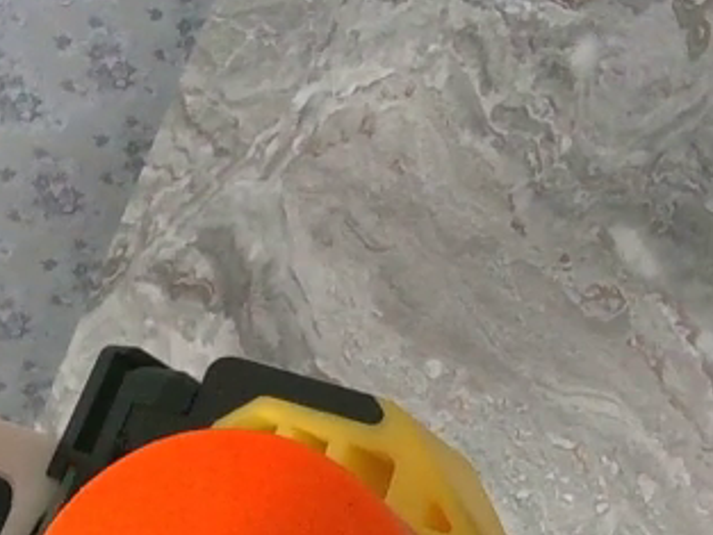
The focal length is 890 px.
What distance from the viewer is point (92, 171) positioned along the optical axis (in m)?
0.759

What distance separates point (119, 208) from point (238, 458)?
2.351ft

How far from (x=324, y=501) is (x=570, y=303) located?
0.336 metres

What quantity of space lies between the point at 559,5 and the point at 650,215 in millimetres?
137

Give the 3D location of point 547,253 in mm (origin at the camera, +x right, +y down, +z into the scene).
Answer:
(90, -6, 432)

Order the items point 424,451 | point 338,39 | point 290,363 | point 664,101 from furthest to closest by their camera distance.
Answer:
point 338,39
point 290,363
point 664,101
point 424,451

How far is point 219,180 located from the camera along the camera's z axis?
0.637 m

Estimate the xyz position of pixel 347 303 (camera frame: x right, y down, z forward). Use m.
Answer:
(-0.006, 0.021, 0.512)

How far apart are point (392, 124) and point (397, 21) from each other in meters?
0.073

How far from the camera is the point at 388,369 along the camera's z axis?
47.5 centimetres

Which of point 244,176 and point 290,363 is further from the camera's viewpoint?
point 244,176

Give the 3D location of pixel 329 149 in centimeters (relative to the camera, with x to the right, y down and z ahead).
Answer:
(-1.8, -7.4, 56.7)

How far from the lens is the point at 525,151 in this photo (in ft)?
1.511

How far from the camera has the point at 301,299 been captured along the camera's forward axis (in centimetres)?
53.9

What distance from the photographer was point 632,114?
425mm

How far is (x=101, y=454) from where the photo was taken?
0.200 meters

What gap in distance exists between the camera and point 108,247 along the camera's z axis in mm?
783

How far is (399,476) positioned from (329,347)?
13.01 inches

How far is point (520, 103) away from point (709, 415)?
0.629 feet

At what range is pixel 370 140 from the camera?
0.542 meters

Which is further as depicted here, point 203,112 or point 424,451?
point 203,112

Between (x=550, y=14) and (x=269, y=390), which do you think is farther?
(x=550, y=14)

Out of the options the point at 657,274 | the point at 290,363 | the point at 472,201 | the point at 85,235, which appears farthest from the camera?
the point at 85,235
